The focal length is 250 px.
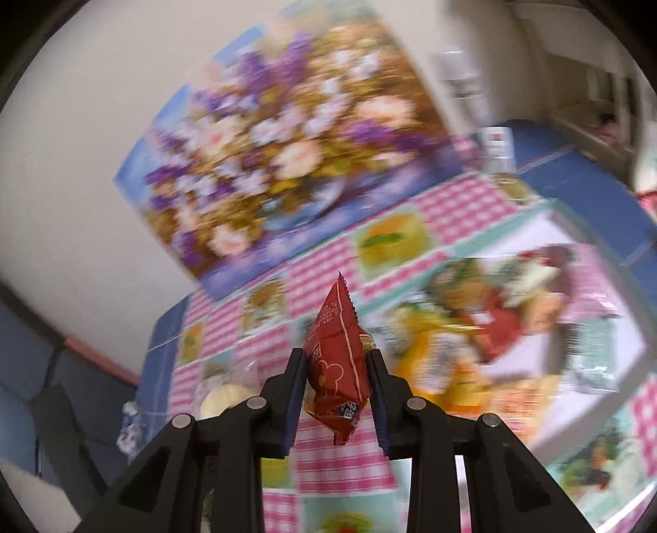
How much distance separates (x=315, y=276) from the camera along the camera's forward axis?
39.6 centimetres

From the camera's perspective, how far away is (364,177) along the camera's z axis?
36.8 cm

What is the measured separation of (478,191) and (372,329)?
25.7cm

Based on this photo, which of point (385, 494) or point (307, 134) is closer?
point (385, 494)

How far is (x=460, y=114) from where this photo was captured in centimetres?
36.2

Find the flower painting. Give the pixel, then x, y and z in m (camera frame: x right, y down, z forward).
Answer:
[287, 163], at (-0.072, -0.198, 0.360)

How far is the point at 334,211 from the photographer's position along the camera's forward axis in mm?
405

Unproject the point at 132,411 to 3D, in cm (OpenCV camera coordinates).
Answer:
(-56.4, 34.3, 47.6)

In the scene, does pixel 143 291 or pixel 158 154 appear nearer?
pixel 158 154

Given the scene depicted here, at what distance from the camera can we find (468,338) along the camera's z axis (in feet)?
0.596

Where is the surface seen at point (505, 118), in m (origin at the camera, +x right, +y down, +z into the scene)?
(0.370, -0.365, 0.351)

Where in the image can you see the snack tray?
(632, 361)

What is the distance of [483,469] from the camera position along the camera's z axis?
0.048 m

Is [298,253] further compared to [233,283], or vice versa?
[233,283]

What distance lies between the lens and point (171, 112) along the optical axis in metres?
0.293

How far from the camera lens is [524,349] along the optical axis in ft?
0.587

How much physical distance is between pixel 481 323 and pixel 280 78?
412mm

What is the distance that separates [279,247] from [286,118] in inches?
9.03

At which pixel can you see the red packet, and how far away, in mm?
[337,369], 105 mm

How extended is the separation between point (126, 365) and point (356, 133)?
1.644 m
